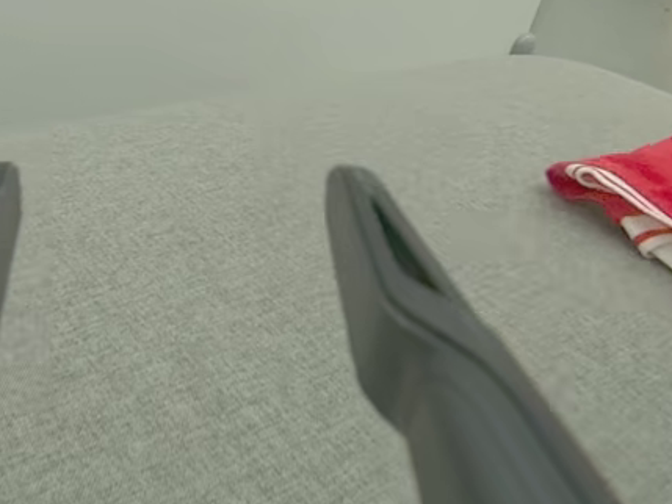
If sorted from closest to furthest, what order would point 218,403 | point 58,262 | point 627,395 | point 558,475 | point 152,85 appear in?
point 558,475, point 218,403, point 58,262, point 627,395, point 152,85

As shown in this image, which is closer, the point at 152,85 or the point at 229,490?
the point at 229,490

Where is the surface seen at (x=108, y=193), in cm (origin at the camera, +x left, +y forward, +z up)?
(9.0, 29.7, 2.3)

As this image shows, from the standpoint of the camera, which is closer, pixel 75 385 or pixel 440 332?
pixel 440 332

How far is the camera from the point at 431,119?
0.45 m

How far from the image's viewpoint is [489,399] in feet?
0.26

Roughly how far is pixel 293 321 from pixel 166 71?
21.06 inches

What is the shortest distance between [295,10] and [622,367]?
0.61 meters

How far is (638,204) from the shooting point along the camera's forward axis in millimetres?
370

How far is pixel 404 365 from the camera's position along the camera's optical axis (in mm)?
86

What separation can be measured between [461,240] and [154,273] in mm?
132

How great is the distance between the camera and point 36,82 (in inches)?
25.02

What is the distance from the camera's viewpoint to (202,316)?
247 mm

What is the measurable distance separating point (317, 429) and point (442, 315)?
14.5 centimetres

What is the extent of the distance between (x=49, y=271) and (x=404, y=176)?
183 mm

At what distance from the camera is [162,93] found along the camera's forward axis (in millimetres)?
741

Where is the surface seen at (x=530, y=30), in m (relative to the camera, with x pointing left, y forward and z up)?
(-0.270, 1.138, 0.315)

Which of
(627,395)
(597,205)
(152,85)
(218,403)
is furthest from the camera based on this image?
(152,85)

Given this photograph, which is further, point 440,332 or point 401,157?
point 401,157

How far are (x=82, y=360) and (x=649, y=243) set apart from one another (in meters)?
0.25

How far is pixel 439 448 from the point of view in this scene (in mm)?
79

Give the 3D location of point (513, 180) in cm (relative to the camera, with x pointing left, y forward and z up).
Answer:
(-8.3, 39.9, 3.6)

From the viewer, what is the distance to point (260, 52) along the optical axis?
2.647ft
